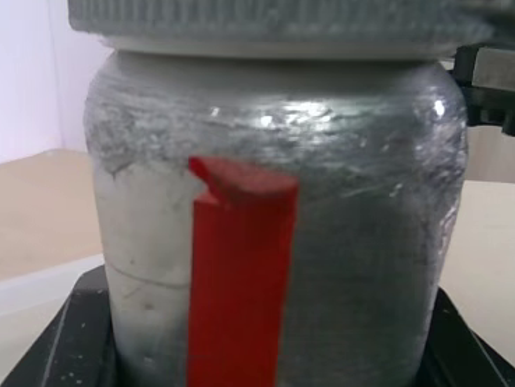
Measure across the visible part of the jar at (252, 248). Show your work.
Physical size ≈ 3.9 cm
Endpoints: (103, 251), (445, 245)
Apparent size = √((445 - 103)² + (251 - 245)²) = 342 px
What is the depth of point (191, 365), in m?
0.060
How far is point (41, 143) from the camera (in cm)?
83.9
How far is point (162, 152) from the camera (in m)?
0.057
